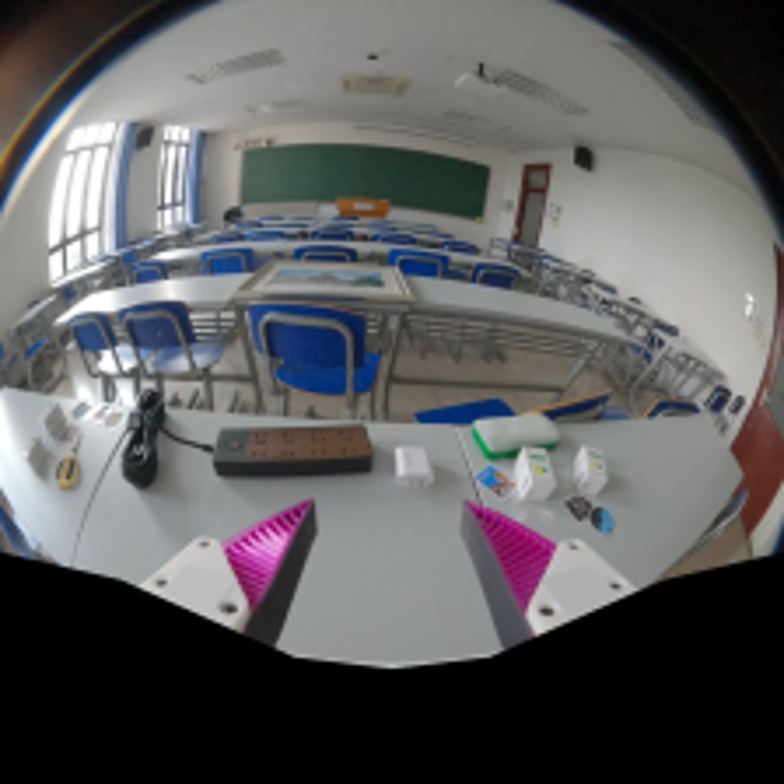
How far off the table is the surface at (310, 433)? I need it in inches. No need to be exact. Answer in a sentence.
It's 1 inch up.
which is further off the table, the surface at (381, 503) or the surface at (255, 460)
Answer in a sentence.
The surface at (255, 460) is higher.
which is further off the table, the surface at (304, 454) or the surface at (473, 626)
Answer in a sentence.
It's the surface at (304, 454).
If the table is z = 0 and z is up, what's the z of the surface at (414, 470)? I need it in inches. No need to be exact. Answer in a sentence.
Its height is 1 inch.
